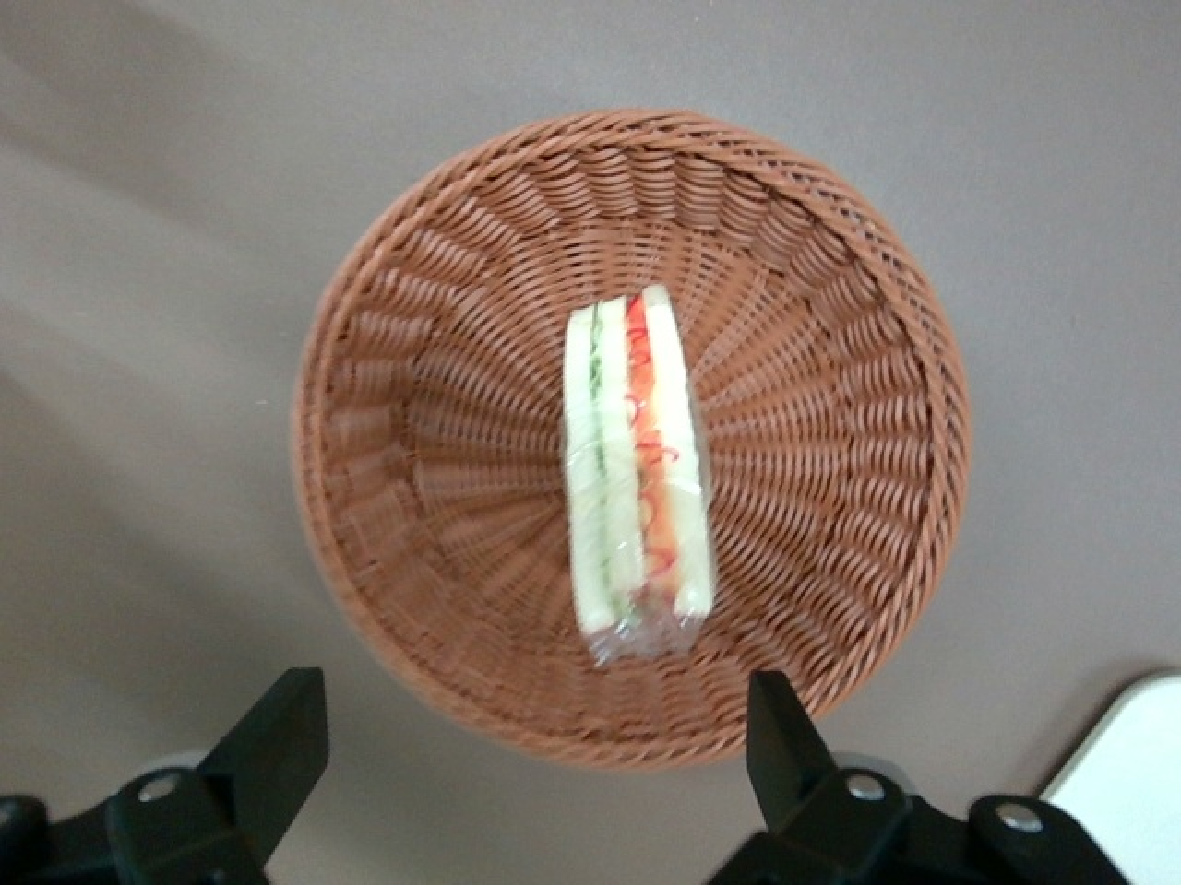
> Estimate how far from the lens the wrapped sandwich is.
It's 24.7 cm away.
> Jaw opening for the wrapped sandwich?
5.1 cm
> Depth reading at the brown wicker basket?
That's 33.6 cm.
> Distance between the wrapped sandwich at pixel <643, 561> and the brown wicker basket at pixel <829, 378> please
Roughly 14.8 cm.
